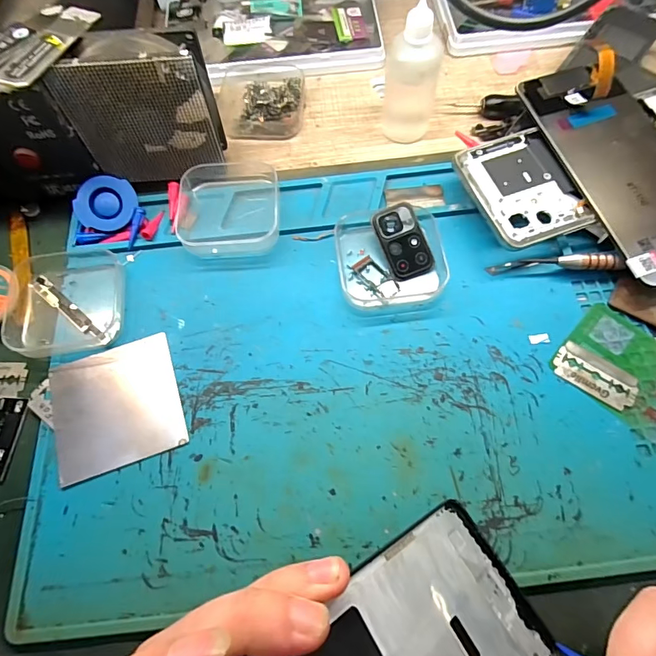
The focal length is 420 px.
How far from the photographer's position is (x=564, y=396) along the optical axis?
0.734ft

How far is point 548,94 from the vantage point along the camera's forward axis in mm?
275

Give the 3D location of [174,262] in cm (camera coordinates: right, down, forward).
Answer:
(-9.8, -4.2, 26.7)

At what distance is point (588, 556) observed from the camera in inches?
7.61

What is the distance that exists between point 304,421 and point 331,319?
61mm

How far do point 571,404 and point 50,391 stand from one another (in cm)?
28.5

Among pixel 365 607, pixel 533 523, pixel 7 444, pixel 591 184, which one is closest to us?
pixel 365 607

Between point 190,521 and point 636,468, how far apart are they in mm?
223

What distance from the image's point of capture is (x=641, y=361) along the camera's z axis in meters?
0.229

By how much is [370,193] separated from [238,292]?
11.0 centimetres

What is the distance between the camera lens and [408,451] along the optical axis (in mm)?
216

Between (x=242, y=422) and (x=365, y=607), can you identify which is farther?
(x=242, y=422)

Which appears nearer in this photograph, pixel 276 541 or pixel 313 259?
pixel 276 541

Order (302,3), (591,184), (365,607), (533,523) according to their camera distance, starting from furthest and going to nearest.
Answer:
1. (302,3)
2. (591,184)
3. (533,523)
4. (365,607)

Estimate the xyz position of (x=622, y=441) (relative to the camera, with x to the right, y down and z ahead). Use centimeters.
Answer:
(15.1, 5.8, 21.4)

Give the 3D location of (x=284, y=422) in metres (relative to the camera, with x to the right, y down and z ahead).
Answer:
(-0.023, 0.051, 0.225)

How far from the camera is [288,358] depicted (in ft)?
0.781

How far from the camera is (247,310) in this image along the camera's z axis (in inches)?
9.91

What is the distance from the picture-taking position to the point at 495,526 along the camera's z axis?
201 millimetres

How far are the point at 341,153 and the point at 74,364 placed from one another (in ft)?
0.733

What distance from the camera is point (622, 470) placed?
0.208m

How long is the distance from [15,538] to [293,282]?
19.4 centimetres

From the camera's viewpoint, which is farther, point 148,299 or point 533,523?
point 148,299
